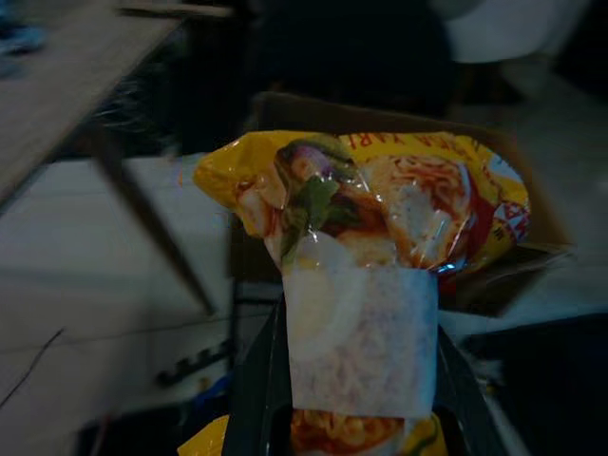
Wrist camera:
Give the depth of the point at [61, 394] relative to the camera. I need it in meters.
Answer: Approx. 0.877 m
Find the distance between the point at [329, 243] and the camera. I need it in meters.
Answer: Approx. 0.067 m
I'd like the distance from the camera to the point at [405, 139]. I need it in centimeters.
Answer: Approx. 8.6 cm
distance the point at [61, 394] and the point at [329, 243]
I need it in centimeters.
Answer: Approx. 104.8 cm
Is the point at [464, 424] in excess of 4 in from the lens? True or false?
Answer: False
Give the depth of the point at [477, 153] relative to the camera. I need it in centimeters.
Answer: Approx. 8.8 cm
